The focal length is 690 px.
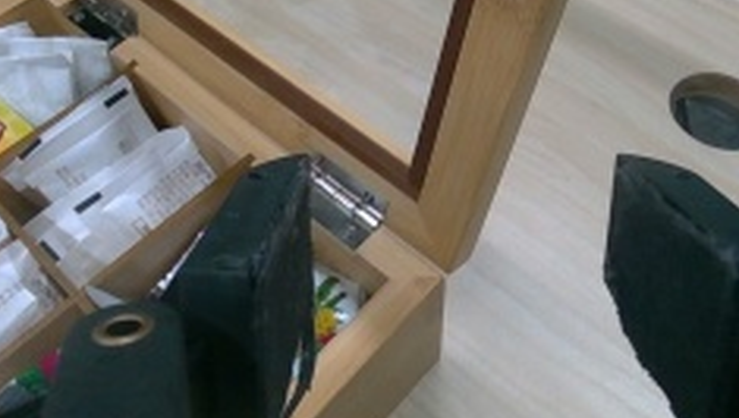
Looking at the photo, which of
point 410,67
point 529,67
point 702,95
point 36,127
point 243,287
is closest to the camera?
point 243,287

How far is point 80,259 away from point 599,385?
0.651 ft

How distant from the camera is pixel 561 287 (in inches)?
11.34

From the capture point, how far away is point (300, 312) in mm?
87

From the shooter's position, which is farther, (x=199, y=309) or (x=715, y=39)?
(x=715, y=39)

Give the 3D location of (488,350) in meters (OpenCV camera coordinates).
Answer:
(0.048, 0.056, 0.276)

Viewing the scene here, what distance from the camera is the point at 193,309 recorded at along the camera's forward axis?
72 mm

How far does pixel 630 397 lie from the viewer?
263mm

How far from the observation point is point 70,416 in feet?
0.187

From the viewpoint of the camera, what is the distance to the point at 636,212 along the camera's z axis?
91mm

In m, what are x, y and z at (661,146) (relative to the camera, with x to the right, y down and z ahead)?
(0.141, -0.030, 0.322)

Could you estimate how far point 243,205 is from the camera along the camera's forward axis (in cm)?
8.6

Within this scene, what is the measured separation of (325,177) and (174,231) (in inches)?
2.09

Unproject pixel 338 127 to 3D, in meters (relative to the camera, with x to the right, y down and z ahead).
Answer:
(-0.010, -0.027, 0.224)

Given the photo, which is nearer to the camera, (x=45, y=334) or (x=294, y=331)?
(x=294, y=331)

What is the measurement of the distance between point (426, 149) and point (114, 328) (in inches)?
5.37

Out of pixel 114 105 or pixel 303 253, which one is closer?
pixel 303 253

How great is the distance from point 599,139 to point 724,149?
61mm

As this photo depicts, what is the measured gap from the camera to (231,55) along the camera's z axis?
9.71 inches

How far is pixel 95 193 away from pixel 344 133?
9.3 centimetres

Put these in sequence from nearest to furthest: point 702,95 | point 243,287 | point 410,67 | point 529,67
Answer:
point 243,287 → point 529,67 → point 410,67 → point 702,95

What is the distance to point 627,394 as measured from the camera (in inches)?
10.38

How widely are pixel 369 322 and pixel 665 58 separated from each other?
0.794 ft
